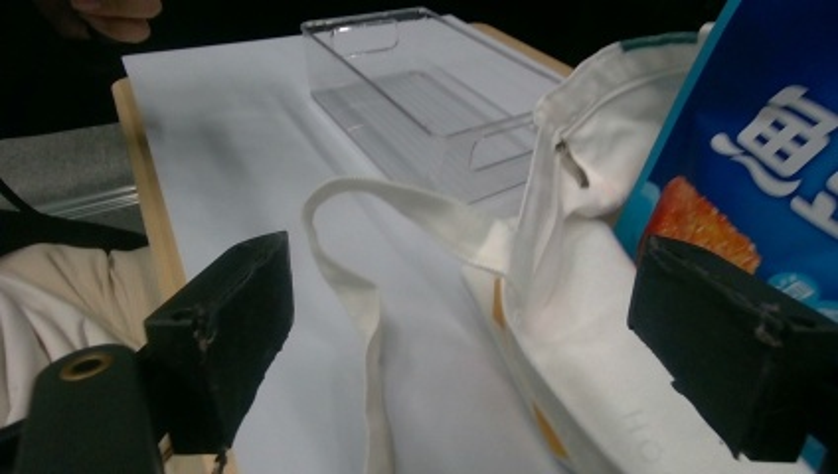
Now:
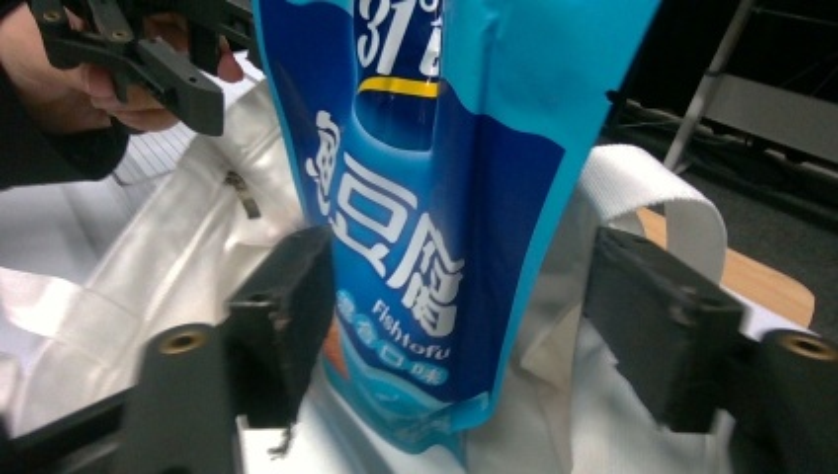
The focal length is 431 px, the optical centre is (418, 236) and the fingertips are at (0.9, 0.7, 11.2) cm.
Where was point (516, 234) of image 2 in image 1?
out of view
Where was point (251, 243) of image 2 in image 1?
[584, 213]
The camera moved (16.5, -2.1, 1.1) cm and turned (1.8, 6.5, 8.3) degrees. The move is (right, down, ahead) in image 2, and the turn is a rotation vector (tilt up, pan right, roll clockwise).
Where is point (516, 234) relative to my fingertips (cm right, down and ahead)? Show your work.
In image 1: out of view, so can't triangulate
Depth ≈ 8.6 cm
Right of the camera = (x − centre x) × depth / focal length = (516 − 418) × 8.6 / 431 = 2.0 cm
Down from the camera = (y − centre y) × depth / focal length = (234 − 236) × 8.6 / 431 = 0.0 cm
From the fingertips = (right, down, depth) − fingertips = (2.0, 0.0, 8.6) − (0.9, 0.7, 11.2) = (1.1, -0.7, -2.6) cm
Between the fingers? maybe
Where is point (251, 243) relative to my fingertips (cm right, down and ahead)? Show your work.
In image 1: (584, 213)
Lens distortion: small
Without the rotation = (584, 213) rotated by (-1.8, -6.5, -8.3) degrees = (526, 208)
Parallax in x = 526 − 251 = 275 px
Pixels from centre = 526 − 418 = 108 px
Depth = (focal length × move right − pixels from centre × move ahead) / parallax = (431 × 16.5 − 108 × 1.1) / 275 = (7111.5 − 118.8) / 275 = 6992.7 / 275 = 25.4 cm
Right of the camera = (x − centre x) × depth / focal length = (251 − 418) × 25.4 / 431 = -9.8 cm
Down from the camera = (y − centre y) × depth / focal length = (243 − 236) × 25.4 / 431 = 0.4 cm
From the fingertips = (right, down, depth) − fingertips = (-9.8, 0.4, 25.4) − (0.9, 0.7, 11.2) = (-10.7, -0.3, 14.2) cm
Between the fingers? no
